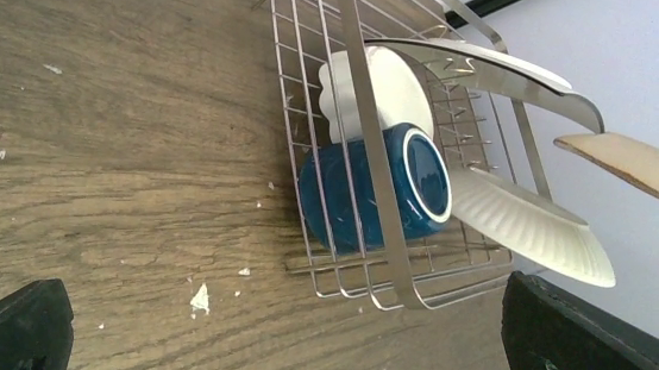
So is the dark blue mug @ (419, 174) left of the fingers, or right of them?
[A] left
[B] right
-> [B]
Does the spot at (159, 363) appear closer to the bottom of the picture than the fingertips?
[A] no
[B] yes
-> [B]
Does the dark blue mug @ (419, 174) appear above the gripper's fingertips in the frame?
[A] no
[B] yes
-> [B]
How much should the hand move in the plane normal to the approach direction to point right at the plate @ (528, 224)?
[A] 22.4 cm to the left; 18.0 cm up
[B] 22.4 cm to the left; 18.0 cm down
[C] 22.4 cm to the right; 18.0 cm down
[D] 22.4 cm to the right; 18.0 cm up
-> [C]
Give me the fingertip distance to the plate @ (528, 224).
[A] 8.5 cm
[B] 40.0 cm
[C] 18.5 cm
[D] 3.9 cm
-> [B]
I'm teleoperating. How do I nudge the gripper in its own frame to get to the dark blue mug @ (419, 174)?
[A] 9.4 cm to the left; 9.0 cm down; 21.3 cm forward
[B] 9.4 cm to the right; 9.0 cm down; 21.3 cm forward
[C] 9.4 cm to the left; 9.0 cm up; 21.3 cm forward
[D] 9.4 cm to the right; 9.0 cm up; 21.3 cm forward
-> [B]
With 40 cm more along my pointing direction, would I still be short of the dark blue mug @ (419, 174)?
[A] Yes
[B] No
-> [B]
